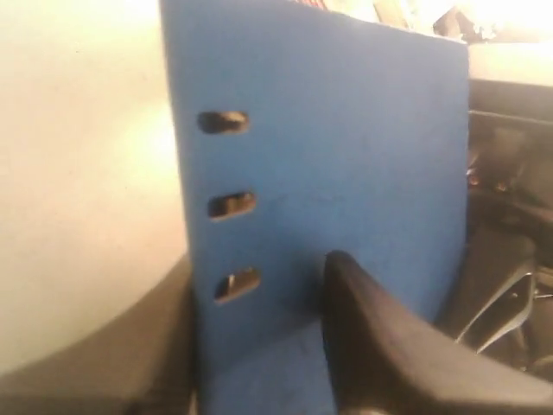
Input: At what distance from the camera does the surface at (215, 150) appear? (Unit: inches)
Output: 3.5
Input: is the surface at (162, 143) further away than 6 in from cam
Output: yes
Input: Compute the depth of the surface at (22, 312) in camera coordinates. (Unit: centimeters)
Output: 15.6
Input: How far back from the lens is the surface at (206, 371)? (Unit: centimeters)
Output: 9.6
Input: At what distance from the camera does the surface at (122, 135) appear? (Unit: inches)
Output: 8.9
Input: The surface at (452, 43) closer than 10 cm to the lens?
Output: no
